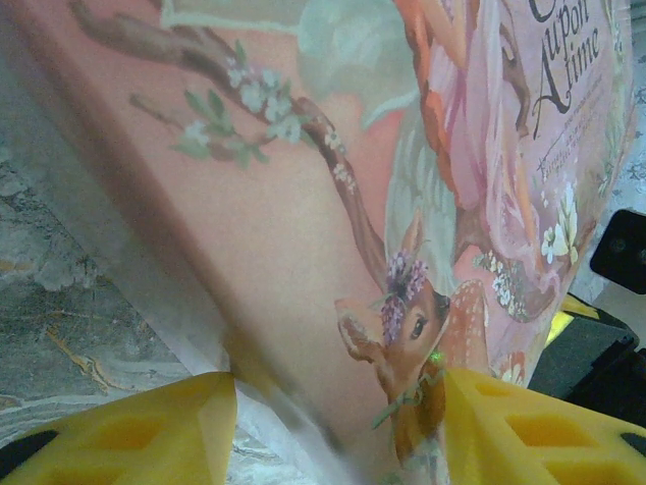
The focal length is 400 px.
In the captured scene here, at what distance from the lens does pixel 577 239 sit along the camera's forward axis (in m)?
0.157

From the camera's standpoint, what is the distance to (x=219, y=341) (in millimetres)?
75

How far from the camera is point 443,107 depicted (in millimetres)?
86

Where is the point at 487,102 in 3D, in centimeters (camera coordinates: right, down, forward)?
(4.2, -3.5, 10.0)

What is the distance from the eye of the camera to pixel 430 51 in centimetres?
8.1

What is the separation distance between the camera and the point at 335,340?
70 millimetres

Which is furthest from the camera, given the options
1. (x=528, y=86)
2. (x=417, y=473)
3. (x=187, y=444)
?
(x=528, y=86)

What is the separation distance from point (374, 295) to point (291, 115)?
0.036 meters

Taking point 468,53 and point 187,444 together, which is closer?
point 187,444

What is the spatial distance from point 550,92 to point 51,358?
0.563ft

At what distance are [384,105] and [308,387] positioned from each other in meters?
0.052

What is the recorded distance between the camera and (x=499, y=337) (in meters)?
0.115

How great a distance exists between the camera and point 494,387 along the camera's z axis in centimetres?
7.9

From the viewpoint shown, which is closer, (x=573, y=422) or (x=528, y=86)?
(x=573, y=422)

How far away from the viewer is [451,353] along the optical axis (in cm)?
9.6

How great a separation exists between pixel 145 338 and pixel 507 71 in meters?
0.133

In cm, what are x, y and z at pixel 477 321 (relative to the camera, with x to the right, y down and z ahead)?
(4.1, 2.1, 10.4)

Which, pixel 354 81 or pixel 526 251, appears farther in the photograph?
pixel 526 251

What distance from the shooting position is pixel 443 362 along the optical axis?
3.68 inches

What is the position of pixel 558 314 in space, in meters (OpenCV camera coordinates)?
(0.107, 0.033, 0.179)

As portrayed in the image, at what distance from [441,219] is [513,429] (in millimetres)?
44

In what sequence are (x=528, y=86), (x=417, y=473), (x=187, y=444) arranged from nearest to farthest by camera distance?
1. (x=187, y=444)
2. (x=417, y=473)
3. (x=528, y=86)

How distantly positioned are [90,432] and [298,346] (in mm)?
36
